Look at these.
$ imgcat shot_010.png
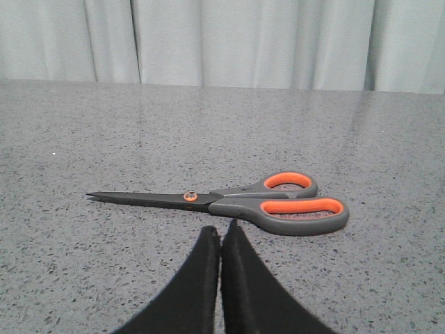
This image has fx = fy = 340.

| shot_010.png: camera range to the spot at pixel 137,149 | 36 centimeters |
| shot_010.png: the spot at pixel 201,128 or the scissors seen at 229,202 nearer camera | the scissors seen at 229,202 |
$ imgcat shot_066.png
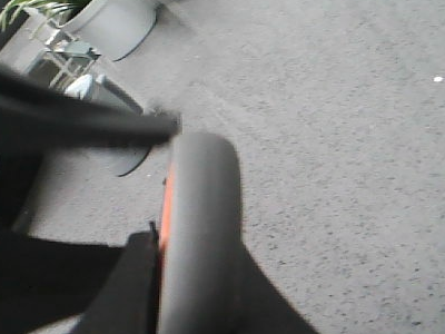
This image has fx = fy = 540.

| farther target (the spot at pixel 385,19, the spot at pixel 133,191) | the spot at pixel 133,191 |
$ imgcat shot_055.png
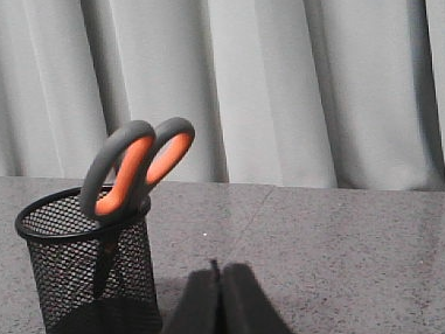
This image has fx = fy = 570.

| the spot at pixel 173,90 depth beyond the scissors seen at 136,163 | 36 centimeters |
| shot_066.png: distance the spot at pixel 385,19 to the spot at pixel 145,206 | 35 centimeters |
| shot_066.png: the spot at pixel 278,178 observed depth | 54 centimeters |
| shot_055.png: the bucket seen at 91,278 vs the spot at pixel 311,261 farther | the spot at pixel 311,261 |
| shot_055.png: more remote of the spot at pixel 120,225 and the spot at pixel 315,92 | the spot at pixel 315,92 |
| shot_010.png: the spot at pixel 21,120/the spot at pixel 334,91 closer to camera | the spot at pixel 21,120 |
